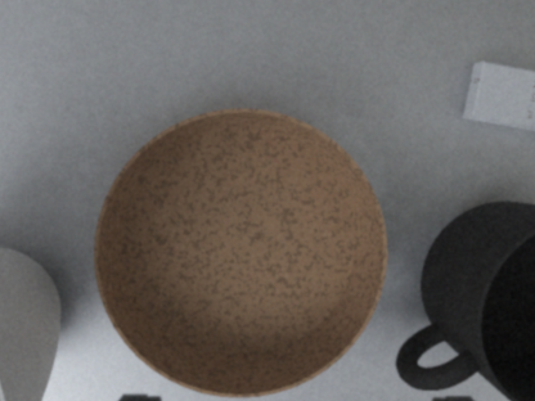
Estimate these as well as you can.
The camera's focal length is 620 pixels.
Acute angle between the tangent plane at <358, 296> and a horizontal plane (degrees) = 79
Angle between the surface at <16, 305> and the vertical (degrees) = 4
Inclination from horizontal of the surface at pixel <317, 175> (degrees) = 0
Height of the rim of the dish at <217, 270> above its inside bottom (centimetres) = 3.2
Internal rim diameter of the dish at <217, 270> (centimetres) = 12.2
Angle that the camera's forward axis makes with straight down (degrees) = 7
